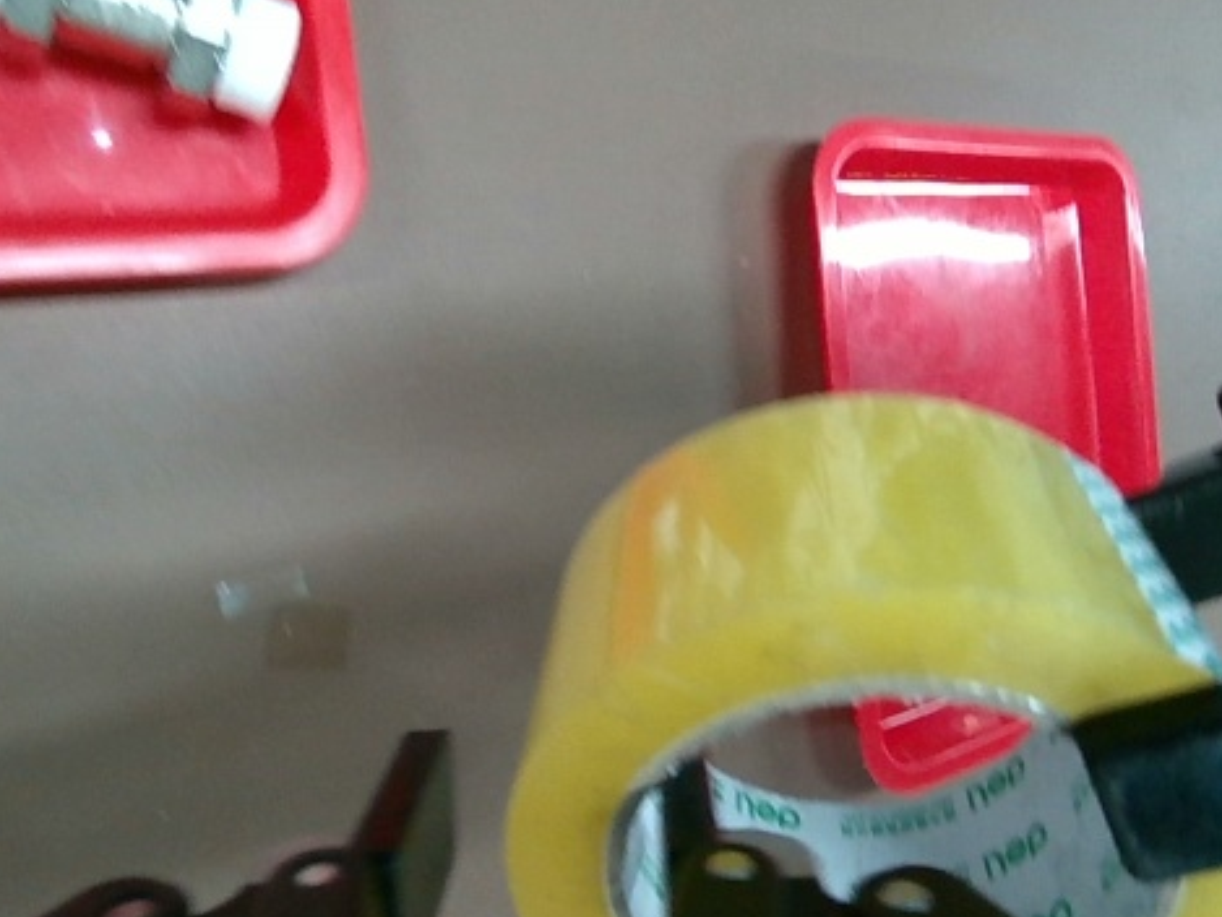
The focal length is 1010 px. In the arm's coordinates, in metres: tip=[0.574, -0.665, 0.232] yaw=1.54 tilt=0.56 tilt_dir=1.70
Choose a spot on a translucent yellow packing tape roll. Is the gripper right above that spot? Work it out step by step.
Translucent yellow packing tape roll: at (829, 550)
Spot straight below the gripper: (557, 786)
Offset right in the image ≈ 0.018 m
Offset up in the image ≈ 0.043 m
Image right, in the arm's axes = (cos(yaw), sin(yaw)) = (cos(1.54), sin(1.54)) = (0.031, 1.000)
Image up, in the arm's axes = (-sin(yaw), cos(yaw)) = (-1.000, 0.031)
Move = offset right × image right + offset up × image up = 0.018 × (0.031, 1.000) + 0.043 × (-1.000, 0.031) = (-0.042, 0.019) m
New position = tip + move = (0.574, -0.665) + (-0.042, 0.019) = (0.532, -0.646) m
Distance to move = √((-0.042)² + 0.019²) = 0.046 m
Lined up (within 0.02 m)? 0.046 ≥ 0.02, so no
